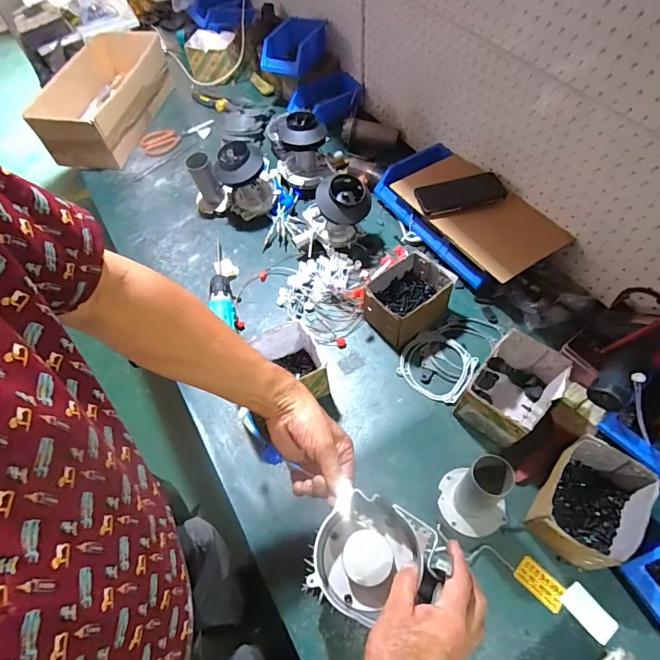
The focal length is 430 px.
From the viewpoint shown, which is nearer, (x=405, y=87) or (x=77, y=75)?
(x=405, y=87)

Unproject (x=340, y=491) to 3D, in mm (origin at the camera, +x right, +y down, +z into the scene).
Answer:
(12, 183, 492)

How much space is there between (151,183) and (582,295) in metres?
1.025

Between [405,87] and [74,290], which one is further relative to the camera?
[405,87]

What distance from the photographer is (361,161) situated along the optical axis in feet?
3.446

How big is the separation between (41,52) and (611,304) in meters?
1.718

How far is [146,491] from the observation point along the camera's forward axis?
35.5 centimetres

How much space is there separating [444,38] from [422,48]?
0.080 m

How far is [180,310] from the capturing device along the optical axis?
434mm

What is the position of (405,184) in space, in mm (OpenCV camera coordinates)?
(161, -309, 921)

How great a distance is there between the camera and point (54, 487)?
0.788ft

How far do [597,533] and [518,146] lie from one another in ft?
2.186

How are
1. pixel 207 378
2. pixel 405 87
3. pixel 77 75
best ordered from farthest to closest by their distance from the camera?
1. pixel 77 75
2. pixel 405 87
3. pixel 207 378

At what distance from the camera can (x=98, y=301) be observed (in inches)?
15.09

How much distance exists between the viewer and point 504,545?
61.8 centimetres

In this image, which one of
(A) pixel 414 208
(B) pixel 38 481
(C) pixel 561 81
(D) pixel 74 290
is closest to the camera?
(B) pixel 38 481

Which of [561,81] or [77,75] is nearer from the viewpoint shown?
[561,81]

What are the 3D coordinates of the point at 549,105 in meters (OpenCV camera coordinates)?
(0.365, -0.374, 0.724)

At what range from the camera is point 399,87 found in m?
1.064

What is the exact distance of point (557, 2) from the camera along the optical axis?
63.7cm

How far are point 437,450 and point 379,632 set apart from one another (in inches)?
13.64

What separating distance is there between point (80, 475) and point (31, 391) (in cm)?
5.9

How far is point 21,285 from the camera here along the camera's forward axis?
0.263 metres
